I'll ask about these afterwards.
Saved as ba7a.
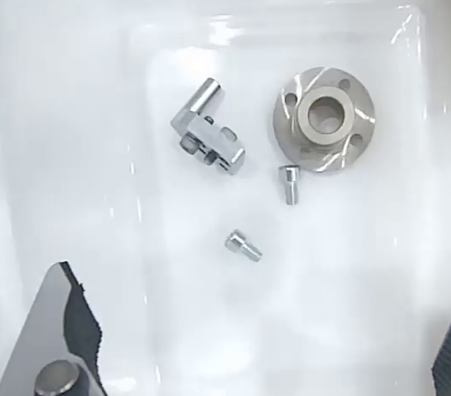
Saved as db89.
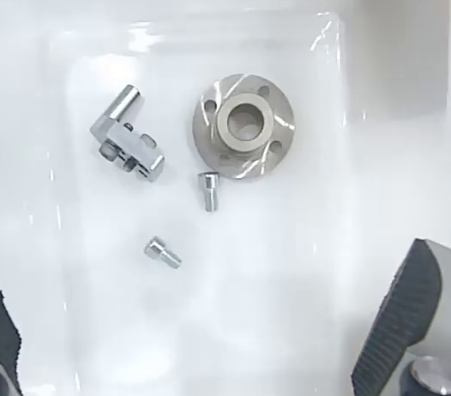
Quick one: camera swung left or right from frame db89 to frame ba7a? left
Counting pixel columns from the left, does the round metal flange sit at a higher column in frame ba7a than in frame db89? yes
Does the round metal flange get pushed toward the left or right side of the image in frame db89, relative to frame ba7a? left
